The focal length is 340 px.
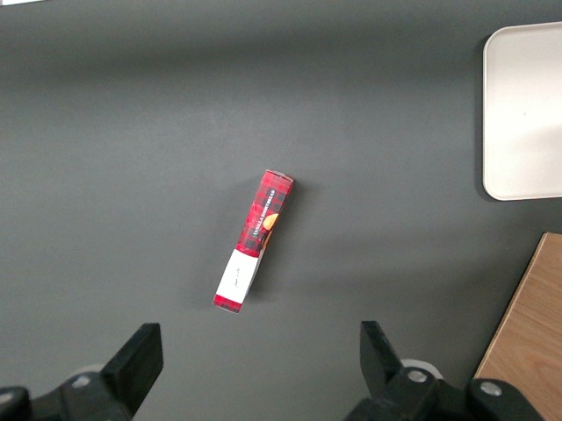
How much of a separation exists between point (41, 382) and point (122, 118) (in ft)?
1.66

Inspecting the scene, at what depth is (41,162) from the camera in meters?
0.56

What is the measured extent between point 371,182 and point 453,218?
14.7cm

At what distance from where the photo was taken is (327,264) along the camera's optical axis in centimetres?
57.0

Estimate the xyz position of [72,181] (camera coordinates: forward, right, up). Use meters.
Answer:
(0.563, -0.351, 0.055)

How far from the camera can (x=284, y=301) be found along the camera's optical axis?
58.1 centimetres

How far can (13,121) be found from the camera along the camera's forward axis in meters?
0.55

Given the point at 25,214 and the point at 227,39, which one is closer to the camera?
the point at 227,39

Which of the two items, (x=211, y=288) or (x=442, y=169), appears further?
(x=211, y=288)

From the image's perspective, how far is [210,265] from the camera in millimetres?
579

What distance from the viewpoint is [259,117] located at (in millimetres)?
541

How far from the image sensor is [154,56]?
0.53 meters

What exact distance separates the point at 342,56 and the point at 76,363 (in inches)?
27.77

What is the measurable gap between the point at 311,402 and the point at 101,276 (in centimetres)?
43.3

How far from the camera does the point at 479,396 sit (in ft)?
0.29

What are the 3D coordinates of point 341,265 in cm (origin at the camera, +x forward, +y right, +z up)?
(57.0, 9.6, -8.4)

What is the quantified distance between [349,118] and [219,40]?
9.30 inches

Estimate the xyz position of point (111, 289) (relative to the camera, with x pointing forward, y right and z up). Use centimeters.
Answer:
(58.8, -29.7, -13.0)

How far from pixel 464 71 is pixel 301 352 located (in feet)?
1.74

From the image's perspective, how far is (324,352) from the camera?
59.5 cm
